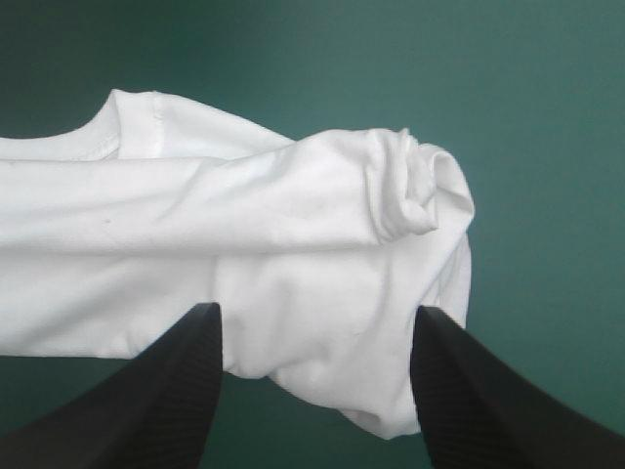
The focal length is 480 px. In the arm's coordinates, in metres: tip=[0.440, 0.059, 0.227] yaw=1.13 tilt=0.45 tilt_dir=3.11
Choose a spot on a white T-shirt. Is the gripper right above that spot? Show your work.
White T-shirt: at (146, 199)
Where the gripper would land: (355, 292)
Error right in the image ≈ -0.119 m
Error up in the image ≈ 0.044 m
Image right, in the arm's axes = (cos(yaw), sin(yaw)) = (cos(1.13), sin(1.13)) = (0.427, 0.904)
Image up, in the arm's axes = (-sin(yaw), cos(yaw)) = (-0.904, 0.427)
Move = error right × image right + error up × image up = -0.119 × (0.427, 0.904) + 0.044 × (-0.904, 0.427) = (-0.091, -0.089) m
Target = tip + move = (0.440, 0.059) + (-0.091, -0.089) = (0.349, -0.030) m
Distance to move = √((-0.091)² + (-0.089)²) = 0.127 m
Lined up (within 0.02 m)? 0.127 ≥ 0.02, so no
